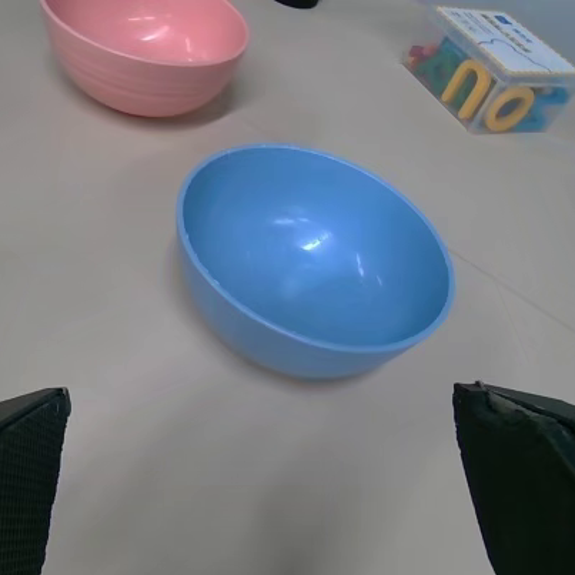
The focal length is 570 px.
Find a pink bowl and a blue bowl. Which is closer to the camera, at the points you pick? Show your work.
Pink bowl: pixel (129, 36), depth ≈ 40.1 cm
Blue bowl: pixel (320, 274), depth ≈ 30.7 cm
Depths: 30.7 < 40.1
Answer: blue bowl
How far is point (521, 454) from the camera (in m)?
0.077
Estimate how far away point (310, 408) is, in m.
0.259
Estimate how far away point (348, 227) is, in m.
0.314
